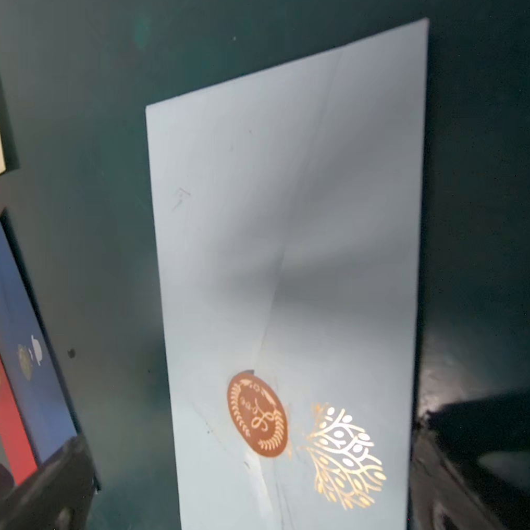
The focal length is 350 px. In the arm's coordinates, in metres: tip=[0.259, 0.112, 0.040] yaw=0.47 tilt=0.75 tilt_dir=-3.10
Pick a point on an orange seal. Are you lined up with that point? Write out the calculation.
Orange seal: pixel (257, 414)
Where the gripper would land if it went straight down: (305, 406)
Gap right in the image: about -0.021 m
Gap up in the image: about -0.012 m
Image right, in the arm's axes = (cos(yaw), sin(yaw)) = (cos(0.47), sin(0.47)) = (0.892, 0.453)
Image up, in the arm's axes = (-sin(yaw), cos(yaw)) = (-0.453, 0.892)
Move = gap right * image right + gap up * image up = -0.021 * (0.892, 0.453) + (-0.012) * (-0.453, 0.892) = (-0.013, -0.020) m
Target = tip + move = (0.259, 0.112) + (-0.013, -0.020) = (0.246, 0.092) m
Length of the move = sqrt((-0.013)^2 + (-0.020)^2) = 0.024 m
Lined up (within 0.02 m)? 0.024 >= 0.02, so no
